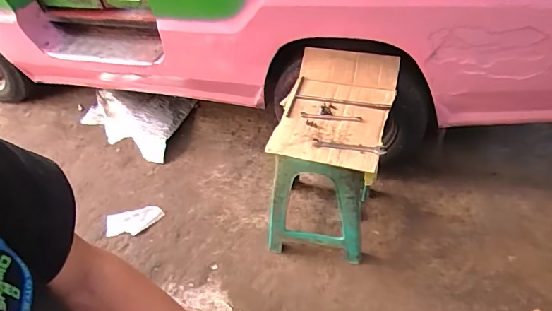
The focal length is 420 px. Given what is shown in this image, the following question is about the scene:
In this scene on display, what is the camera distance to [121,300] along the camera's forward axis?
0.417 m

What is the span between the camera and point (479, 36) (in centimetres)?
107.6

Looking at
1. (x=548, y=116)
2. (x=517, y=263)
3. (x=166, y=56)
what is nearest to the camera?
(x=548, y=116)

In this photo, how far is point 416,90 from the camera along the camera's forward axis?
1.303m

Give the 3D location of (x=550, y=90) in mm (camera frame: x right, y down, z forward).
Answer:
(741, -176, 1132)

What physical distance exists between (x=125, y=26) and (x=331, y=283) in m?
1.225

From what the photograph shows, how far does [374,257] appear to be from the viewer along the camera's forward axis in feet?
4.723

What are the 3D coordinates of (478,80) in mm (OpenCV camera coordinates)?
(571, -210, 1183)

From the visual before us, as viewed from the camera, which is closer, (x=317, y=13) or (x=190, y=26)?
(x=317, y=13)

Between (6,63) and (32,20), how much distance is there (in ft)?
1.273

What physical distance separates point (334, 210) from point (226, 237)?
1.355 feet

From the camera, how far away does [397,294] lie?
53.37 inches

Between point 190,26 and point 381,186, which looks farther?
point 381,186

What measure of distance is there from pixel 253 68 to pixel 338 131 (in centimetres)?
41.0

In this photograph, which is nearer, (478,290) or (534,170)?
(478,290)

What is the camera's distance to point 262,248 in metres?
1.473

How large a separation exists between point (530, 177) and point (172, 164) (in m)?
1.396

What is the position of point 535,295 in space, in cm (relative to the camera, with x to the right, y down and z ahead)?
(79.7, 42.8, 128.6)

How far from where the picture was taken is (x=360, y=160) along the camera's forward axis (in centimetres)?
111.0

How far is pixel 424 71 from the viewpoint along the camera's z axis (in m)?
1.227

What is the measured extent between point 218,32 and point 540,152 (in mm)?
1275

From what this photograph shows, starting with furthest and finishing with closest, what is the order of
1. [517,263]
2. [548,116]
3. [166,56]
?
[166,56], [517,263], [548,116]

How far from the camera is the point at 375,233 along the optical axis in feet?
4.885
